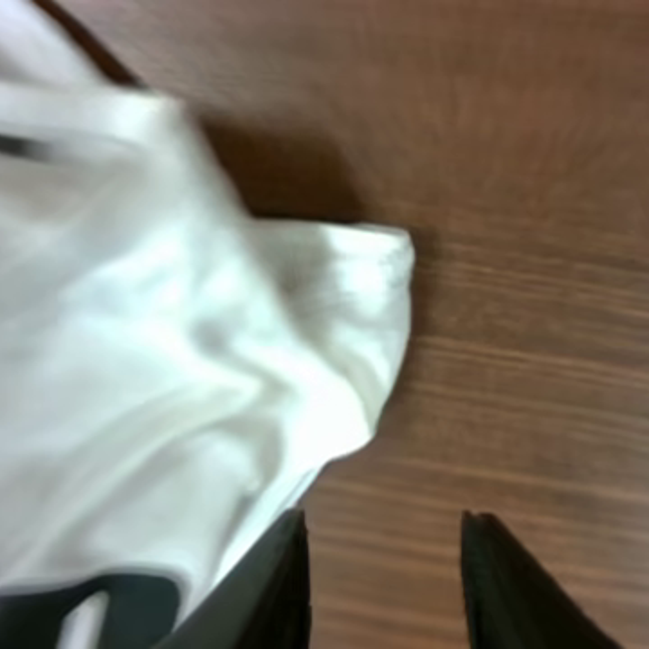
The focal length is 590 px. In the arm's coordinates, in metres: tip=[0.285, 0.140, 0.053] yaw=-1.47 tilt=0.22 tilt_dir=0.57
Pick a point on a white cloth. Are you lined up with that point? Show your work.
White cloth: at (118, 350)
Where the gripper would land: (422, 397)
Error right in the picture: about -0.079 m
Error up in the picture: about 0.013 m
Picture right, in the arm's axes = (cos(yaw), sin(yaw)) = (cos(-1.47), sin(-1.47)) = (0.101, -0.995)
Picture up, in the arm's axes = (-sin(yaw), cos(yaw)) = (0.995, 0.101)
Move = error right * picture right + error up * picture up = -0.079 * (0.101, -0.995) + 0.013 * (0.995, 0.101) = (0.005, 0.080) m
Target = tip + move = (0.285, 0.140) + (0.005, 0.080) = (0.290, 0.220) m
Length of the move = sqrt(0.005^2 + 0.080^2) = 0.080 m
Lined up (within 0.02 m)? 0.080 >= 0.02, so no
